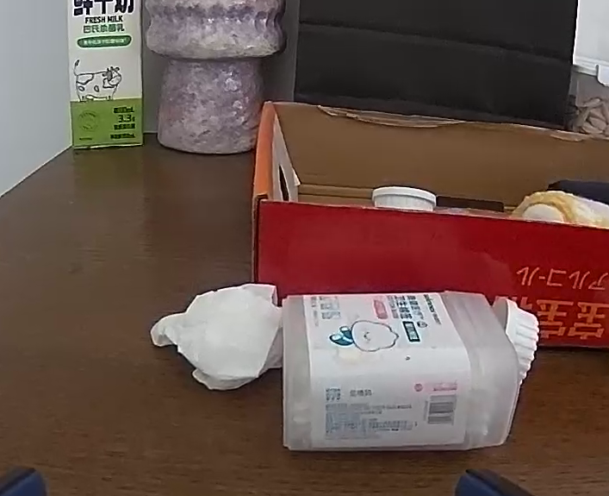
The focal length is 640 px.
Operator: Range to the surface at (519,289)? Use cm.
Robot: Approx. 28.6 cm.
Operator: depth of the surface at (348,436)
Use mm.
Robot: Approx. 220 mm.
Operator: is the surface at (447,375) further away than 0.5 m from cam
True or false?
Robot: False.
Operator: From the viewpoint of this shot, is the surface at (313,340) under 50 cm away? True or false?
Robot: True.
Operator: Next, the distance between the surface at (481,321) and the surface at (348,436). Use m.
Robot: Approx. 0.069 m.
